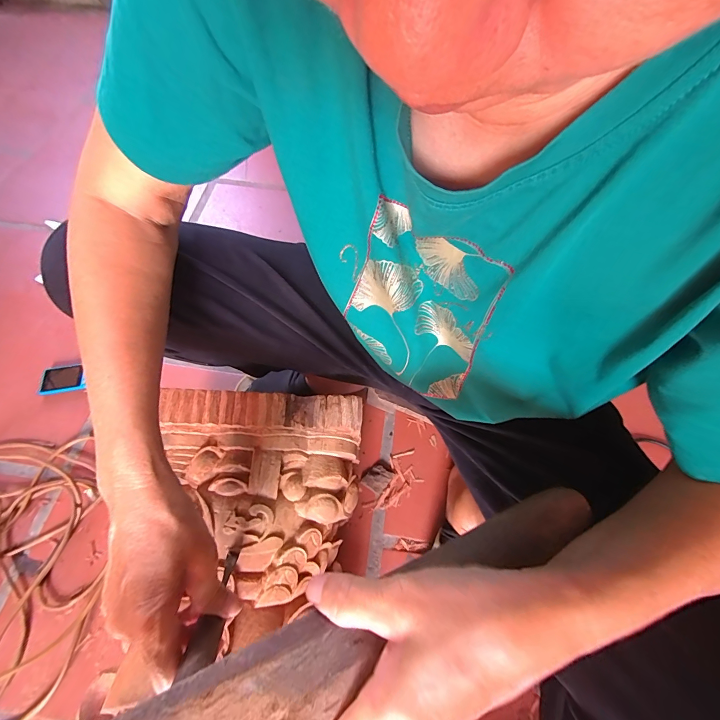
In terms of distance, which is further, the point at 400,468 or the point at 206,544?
the point at 400,468

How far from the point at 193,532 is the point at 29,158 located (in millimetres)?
1302

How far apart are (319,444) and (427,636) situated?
0.261 metres

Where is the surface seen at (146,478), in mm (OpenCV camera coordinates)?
(-142, 79, 237)

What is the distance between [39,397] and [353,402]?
0.609 m

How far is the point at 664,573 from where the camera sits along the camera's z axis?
175 millimetres

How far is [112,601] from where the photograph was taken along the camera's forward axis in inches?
8.74

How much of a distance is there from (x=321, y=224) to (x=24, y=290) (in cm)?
81.7

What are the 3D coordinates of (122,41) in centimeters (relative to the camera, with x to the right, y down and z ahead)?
(-13.1, -17.6, 19.8)

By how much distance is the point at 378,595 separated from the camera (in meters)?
0.180

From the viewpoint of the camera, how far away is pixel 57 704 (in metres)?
0.449

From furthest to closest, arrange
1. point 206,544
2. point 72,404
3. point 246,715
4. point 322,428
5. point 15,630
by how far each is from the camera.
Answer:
1. point 72,404
2. point 15,630
3. point 322,428
4. point 206,544
5. point 246,715

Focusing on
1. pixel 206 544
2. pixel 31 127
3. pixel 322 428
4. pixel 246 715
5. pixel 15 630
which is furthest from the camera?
pixel 31 127

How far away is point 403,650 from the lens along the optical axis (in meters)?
0.168

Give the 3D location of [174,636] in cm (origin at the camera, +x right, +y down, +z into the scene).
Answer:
(-11.6, 17.2, 22.3)

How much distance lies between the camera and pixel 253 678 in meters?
0.175

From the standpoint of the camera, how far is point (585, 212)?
0.160 metres

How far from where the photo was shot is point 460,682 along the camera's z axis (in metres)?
0.154

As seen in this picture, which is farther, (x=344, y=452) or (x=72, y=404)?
(x=72, y=404)

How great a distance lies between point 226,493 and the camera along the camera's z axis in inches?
14.84

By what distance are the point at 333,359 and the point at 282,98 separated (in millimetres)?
267

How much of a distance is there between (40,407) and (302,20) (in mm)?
751

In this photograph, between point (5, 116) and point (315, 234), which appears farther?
point (5, 116)
